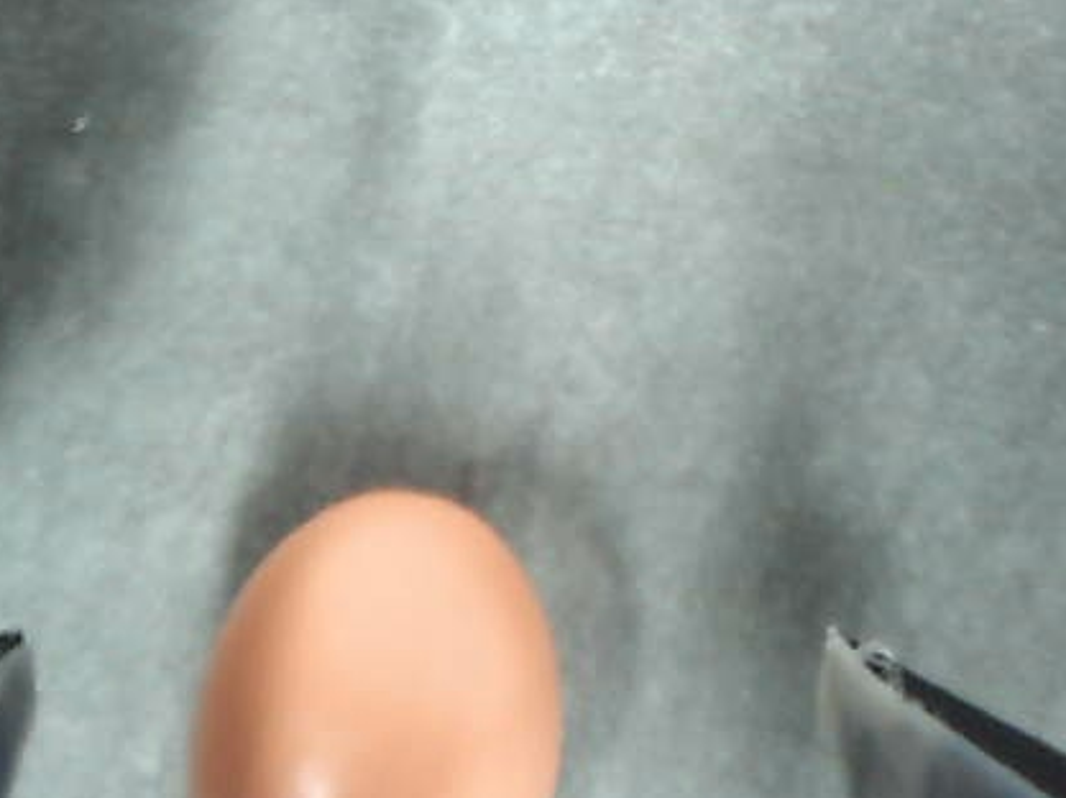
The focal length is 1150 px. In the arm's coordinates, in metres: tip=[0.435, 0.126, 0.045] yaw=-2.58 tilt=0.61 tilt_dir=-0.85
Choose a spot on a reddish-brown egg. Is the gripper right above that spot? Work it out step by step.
Reddish-brown egg: at (379, 753)
Where the gripper would land: (451, 664)
Offset right in the picture ≈ -0.006 m
Offset up in the picture ≈ -0.010 m
Picture right, in the arm's axes = (cos(yaw), sin(yaw)) = (cos(-2.58), sin(-2.58)) = (-0.846, -0.533)
Picture up, in the arm's axes = (-sin(yaw), cos(yaw)) = (0.533, -0.846)
Move = offset right · picture right + offset up · picture up = -0.006 · (-0.846, -0.533) + (-0.010) · (0.533, -0.846) = (0.000, 0.012) m
Goal = tip + move = (0.435, 0.126) + (0.000, 0.012) = (0.435, 0.138) m
Distance to move = √(0.000² + 0.012²) = 0.012 m
Lined up (within 0.02 m)? 0.012 < 0.02, so yes
